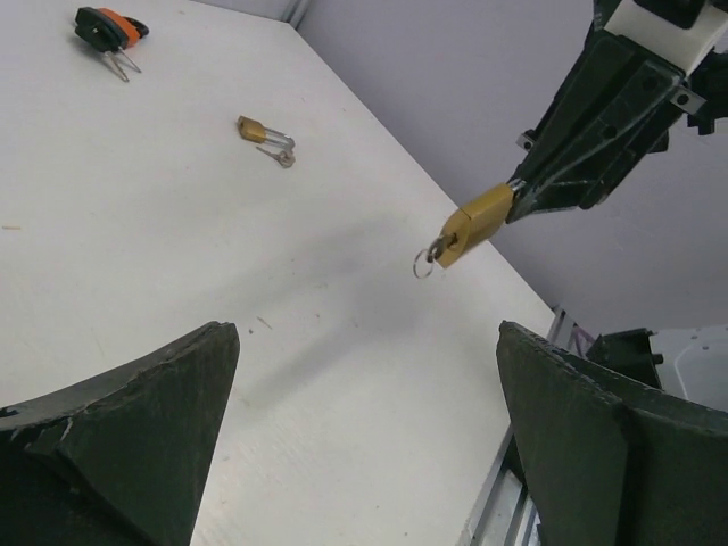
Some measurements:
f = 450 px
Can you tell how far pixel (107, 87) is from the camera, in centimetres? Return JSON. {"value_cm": 42.3}
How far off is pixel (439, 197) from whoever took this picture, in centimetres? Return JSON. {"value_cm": 73.5}
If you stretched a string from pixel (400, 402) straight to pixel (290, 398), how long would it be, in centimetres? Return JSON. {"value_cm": 11.3}
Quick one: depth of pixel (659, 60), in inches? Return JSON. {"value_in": 10.2}
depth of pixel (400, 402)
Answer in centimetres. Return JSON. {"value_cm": 40.3}
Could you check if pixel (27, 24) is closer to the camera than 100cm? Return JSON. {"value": true}
